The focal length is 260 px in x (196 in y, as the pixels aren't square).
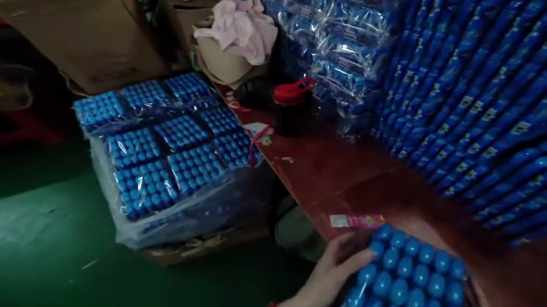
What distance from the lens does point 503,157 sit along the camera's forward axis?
364mm

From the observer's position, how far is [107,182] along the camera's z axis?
744 mm

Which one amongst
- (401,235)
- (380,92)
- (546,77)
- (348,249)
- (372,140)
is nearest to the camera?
(546,77)

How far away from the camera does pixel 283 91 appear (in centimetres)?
49.5

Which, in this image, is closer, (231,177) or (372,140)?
(372,140)

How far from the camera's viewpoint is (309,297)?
350mm

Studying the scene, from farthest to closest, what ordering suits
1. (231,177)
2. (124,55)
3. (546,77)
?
(124,55) → (231,177) → (546,77)

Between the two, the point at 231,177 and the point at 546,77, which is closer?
the point at 546,77

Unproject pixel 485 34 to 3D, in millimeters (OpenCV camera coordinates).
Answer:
(252, -186, 273)

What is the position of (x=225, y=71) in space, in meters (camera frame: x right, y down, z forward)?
(-0.130, -0.297, 0.683)

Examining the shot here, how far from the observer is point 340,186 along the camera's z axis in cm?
53.9

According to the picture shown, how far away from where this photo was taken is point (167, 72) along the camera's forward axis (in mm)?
961

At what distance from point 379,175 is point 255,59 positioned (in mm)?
426

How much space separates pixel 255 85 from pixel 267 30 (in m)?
0.17

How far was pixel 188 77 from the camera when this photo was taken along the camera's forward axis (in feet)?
2.95

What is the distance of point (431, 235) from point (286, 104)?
1.316 feet

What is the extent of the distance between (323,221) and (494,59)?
41.0 cm

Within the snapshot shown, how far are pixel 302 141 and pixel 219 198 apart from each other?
13.02 inches

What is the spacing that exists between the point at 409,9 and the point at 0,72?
1.62 metres

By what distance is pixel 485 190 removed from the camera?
425 mm

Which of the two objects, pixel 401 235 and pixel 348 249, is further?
pixel 348 249

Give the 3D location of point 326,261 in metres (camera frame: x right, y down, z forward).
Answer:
(0.072, 0.187, 0.387)

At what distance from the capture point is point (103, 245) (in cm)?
111.0
